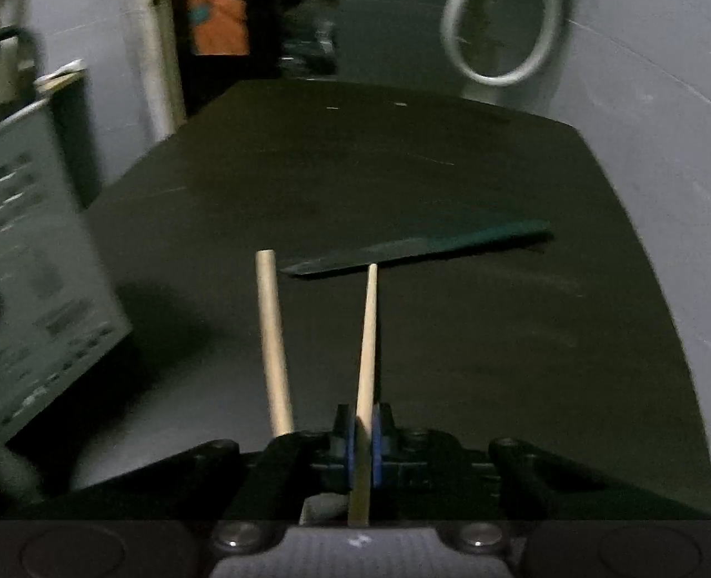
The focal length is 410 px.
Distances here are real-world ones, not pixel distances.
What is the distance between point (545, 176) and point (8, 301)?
0.439 metres

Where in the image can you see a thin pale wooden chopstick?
(368, 340)

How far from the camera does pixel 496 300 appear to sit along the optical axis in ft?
0.826

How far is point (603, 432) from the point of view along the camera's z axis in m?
0.184

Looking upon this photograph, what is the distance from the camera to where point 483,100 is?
2.320ft

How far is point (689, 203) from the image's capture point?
0.758 ft

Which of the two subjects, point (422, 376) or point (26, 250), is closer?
point (26, 250)

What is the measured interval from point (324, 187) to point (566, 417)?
25.4cm

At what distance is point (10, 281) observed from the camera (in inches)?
5.48

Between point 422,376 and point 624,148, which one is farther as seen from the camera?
point 624,148

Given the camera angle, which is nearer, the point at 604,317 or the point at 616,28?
the point at 604,317

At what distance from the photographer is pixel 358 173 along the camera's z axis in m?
0.357

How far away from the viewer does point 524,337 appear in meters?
0.231

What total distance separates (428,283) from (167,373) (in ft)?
0.548

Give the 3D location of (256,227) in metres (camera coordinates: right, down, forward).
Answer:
(-0.073, -0.046, 0.300)

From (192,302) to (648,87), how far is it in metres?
0.435

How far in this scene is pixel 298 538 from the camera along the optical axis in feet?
0.173

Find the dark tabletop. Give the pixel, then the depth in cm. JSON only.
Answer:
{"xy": [467, 318], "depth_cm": 24.0}

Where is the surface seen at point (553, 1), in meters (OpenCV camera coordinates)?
(0.303, -0.457, 0.475)
